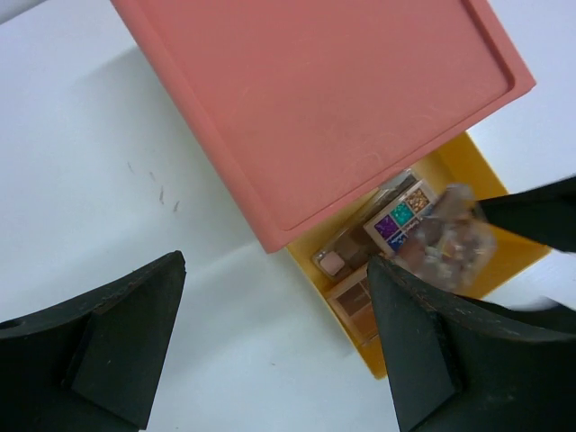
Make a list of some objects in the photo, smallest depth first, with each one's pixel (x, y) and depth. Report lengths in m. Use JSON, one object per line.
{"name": "pink box lid", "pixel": [301, 109], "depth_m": 0.205}
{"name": "glitter eyeshadow palette", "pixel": [453, 242], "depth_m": 0.229}
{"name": "glitter eyeshadow palette", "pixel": [391, 226], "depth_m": 0.335}
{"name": "yellow box", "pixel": [459, 160], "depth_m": 0.336}
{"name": "glitter eyeshadow palette", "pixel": [350, 300], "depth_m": 0.340}
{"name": "glitter eyeshadow palette", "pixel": [350, 247], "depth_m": 0.346}

